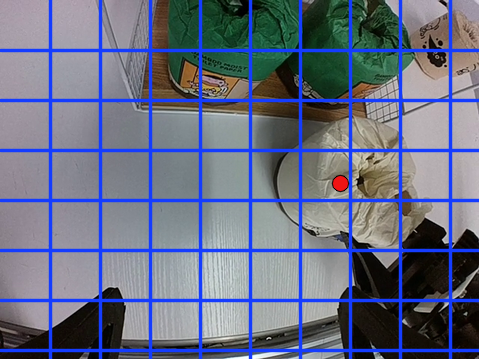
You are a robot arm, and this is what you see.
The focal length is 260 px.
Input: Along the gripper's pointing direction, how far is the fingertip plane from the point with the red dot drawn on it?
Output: Around 10.1 cm forward.
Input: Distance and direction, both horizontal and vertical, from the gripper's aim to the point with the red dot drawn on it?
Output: Slide 8.2 cm right and 0.4 cm up.
